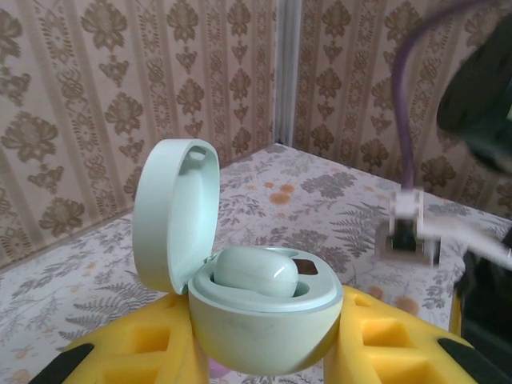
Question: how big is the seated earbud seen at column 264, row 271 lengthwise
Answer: Around 20 mm

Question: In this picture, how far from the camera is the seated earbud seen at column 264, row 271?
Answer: Around 71 mm

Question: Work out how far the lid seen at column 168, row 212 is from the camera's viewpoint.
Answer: Around 61 mm

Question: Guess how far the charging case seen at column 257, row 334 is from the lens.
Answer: Around 63 mm

